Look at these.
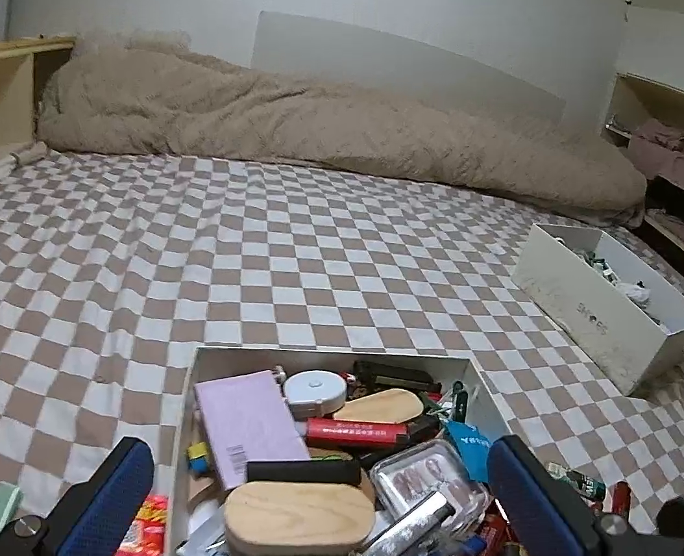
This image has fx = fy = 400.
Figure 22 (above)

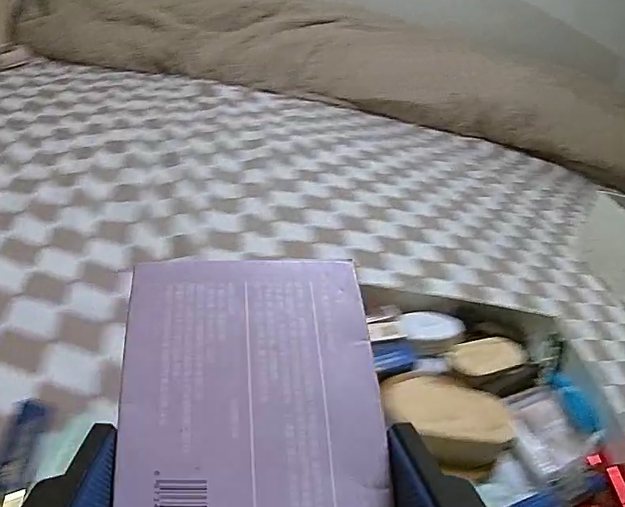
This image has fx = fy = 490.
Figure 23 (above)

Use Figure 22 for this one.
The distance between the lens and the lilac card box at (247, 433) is 25.9 cm.
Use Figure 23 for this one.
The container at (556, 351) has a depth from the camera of 39.0 cm.
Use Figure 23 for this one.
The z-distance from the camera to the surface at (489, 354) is 38.1 cm.
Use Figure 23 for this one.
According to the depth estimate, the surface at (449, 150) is 96.4 cm from the camera.
